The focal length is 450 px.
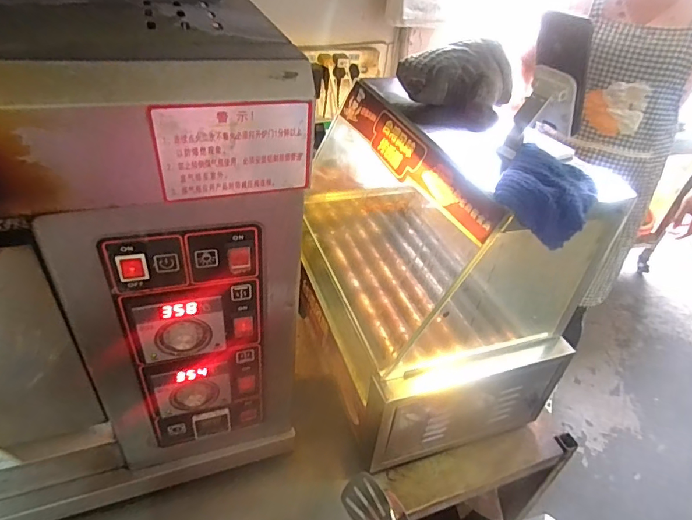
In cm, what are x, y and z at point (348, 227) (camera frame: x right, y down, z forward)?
(0.5, -7.4, 99.9)

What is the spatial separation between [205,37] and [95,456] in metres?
0.563

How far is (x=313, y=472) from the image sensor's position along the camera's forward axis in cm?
75.1

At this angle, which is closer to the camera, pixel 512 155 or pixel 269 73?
pixel 269 73

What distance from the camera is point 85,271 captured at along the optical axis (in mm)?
424

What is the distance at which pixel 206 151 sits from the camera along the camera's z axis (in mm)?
373

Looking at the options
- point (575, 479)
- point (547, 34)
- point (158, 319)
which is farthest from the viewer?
point (575, 479)

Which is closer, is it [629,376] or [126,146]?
[126,146]

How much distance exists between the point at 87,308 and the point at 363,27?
109.0 centimetres

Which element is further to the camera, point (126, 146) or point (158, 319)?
point (158, 319)

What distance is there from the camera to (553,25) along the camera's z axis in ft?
1.785

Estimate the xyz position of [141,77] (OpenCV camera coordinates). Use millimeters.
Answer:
(-154, -137, 336)

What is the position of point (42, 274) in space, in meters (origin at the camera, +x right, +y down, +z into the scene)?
(-0.284, 0.013, 0.417)

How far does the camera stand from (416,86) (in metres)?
0.733

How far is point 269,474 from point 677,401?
5.920 feet

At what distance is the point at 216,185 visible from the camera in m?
0.396

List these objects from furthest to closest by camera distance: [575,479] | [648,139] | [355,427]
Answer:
[575,479]
[648,139]
[355,427]

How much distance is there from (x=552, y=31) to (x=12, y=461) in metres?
0.868

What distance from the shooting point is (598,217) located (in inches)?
22.53

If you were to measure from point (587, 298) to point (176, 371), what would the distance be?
1.235m

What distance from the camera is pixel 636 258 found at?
239.3 centimetres

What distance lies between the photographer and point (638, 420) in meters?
1.714

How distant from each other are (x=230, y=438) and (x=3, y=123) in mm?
514
